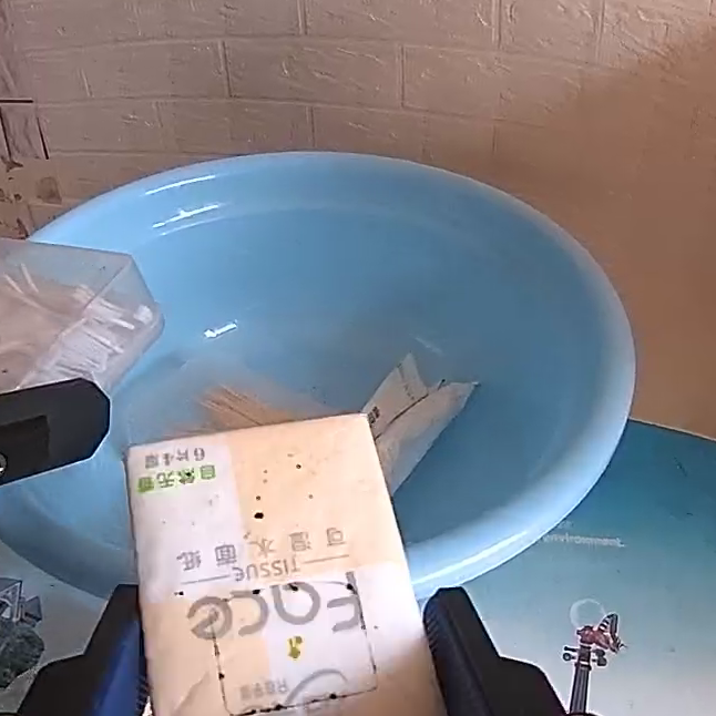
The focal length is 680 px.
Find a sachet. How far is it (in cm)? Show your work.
Location: (420, 401)
Edges: (374, 392), (434, 439)
Size in the image = sqrt((434 - 374)^2 + (439 - 392)^2) = 76 px
Actual size ≈ 3.2 cm
Depth = focal length * actual size / size in the image = 680 * 3.2 / 76 = 28.6 cm
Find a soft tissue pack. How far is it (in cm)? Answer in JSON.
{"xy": [282, 601], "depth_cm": 10.4}
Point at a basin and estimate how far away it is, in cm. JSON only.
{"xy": [509, 329], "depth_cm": 28.2}
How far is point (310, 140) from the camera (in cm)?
70.9
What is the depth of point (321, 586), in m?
0.106
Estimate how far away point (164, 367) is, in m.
0.338
